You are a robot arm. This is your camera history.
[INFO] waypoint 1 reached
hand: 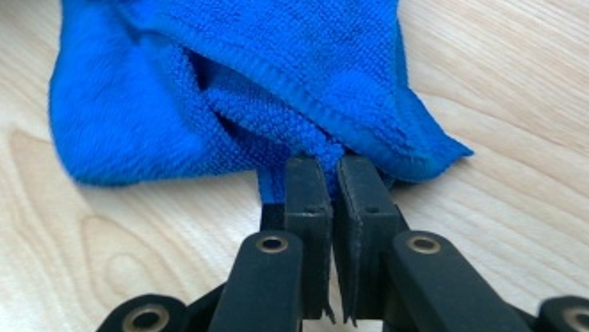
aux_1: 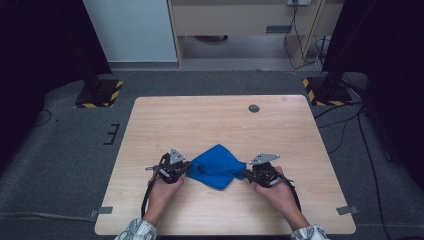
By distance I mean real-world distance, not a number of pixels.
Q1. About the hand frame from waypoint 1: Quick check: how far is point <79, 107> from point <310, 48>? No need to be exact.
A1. 0.09 m

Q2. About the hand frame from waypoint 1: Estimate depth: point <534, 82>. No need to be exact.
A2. 0.15 m

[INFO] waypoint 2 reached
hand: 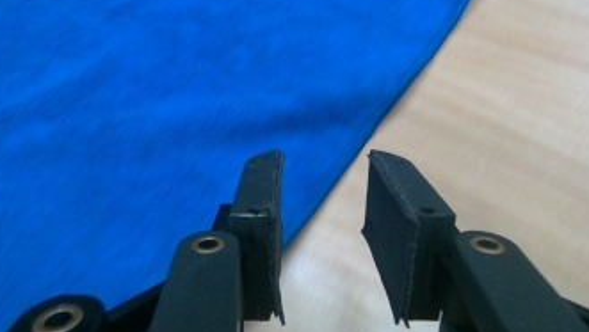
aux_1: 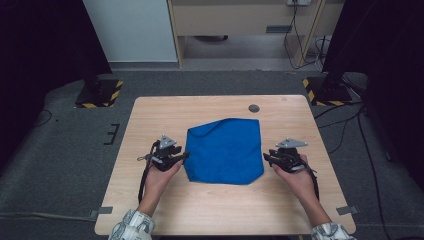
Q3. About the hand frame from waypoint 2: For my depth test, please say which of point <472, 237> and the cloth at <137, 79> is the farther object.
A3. the cloth at <137, 79>

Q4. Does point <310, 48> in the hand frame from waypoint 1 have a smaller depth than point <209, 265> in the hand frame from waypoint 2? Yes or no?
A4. no

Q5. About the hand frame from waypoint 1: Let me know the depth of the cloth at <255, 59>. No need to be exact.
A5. 0.10 m

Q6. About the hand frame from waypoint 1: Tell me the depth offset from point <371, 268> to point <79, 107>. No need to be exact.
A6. 0.06 m

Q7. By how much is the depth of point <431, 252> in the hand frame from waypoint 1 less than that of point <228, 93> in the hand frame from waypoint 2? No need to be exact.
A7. 0.13 m

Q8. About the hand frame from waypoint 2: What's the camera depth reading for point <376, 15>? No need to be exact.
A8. 0.22 m

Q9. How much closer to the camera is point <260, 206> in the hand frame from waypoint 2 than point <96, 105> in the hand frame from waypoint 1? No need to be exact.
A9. 0.06 m

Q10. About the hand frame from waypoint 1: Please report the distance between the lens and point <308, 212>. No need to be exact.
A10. 0.08 m

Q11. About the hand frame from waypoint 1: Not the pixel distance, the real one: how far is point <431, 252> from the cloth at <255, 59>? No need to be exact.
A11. 0.06 m

